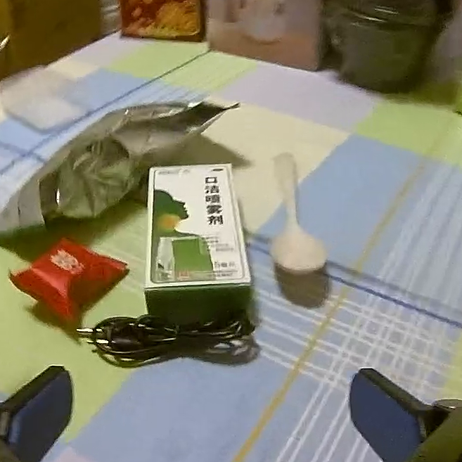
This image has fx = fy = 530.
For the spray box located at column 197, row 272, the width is 5.2 cm.
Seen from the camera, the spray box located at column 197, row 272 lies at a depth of 26.1 cm.
